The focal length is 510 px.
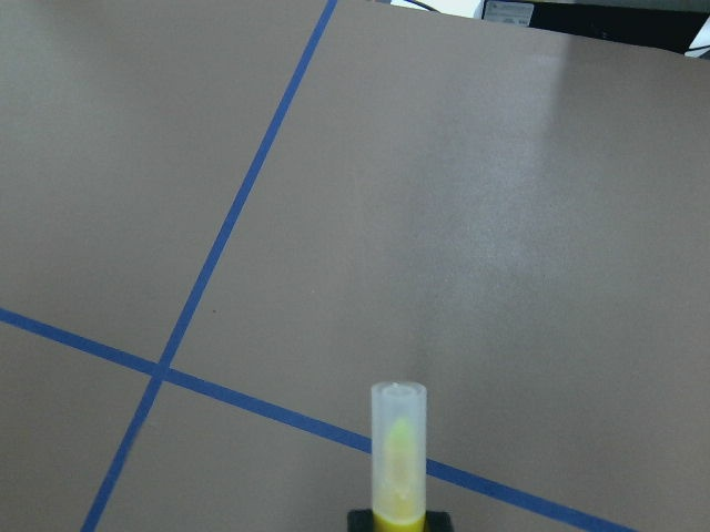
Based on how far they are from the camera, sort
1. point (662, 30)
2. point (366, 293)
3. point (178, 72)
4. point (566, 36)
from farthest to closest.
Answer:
1. point (662, 30)
2. point (178, 72)
3. point (566, 36)
4. point (366, 293)

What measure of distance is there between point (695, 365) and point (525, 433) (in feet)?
0.429

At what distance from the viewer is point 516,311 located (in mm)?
387

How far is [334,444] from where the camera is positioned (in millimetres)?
366

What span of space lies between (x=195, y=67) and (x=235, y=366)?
0.303 m

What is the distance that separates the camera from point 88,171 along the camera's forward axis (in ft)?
1.550

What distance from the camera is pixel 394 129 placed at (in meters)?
0.457

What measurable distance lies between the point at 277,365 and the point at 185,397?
0.073 metres

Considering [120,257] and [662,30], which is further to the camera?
[662,30]

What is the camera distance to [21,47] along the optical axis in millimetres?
538

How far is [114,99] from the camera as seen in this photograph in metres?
0.501

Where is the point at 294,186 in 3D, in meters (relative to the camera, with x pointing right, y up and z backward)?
(-0.053, 0.067, -0.445)

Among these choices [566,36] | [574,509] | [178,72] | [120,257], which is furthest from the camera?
[178,72]

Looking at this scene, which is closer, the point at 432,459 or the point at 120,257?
the point at 432,459

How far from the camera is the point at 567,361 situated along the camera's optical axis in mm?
371

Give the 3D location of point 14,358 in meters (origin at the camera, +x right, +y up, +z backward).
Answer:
(-0.275, -0.077, -0.412)

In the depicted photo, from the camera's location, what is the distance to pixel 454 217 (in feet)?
1.378

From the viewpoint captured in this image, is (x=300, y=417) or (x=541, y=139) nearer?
(x=300, y=417)

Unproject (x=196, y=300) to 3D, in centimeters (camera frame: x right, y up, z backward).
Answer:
(-12.8, -3.0, -41.5)

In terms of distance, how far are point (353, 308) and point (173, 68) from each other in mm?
310

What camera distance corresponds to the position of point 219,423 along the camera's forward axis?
378mm

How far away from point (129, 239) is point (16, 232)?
0.359ft

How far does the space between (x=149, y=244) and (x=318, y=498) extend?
0.818ft
